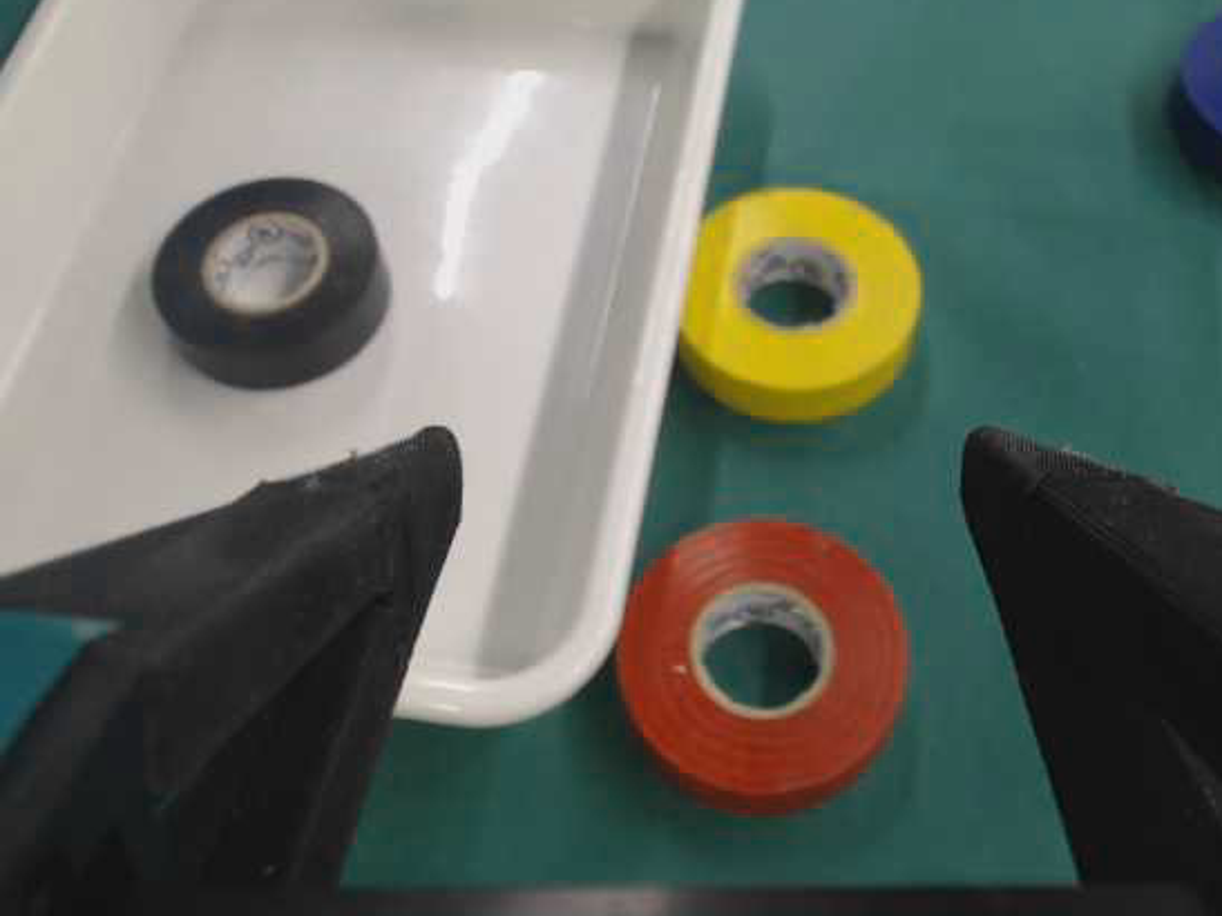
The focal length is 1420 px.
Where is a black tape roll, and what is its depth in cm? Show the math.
Pixel: (271, 275)
Edge pixels: (166, 318), (378, 248)
Apparent size = √((378 - 166)² + (318 - 248)²) = 223 px
Real size ≈ 6.4 cm
Depth = focal length × real size / apparent size = 1420 × 6.4 / 223 = 40.8 cm
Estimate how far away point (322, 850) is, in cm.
12.6
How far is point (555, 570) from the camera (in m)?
0.39
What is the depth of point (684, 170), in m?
0.41
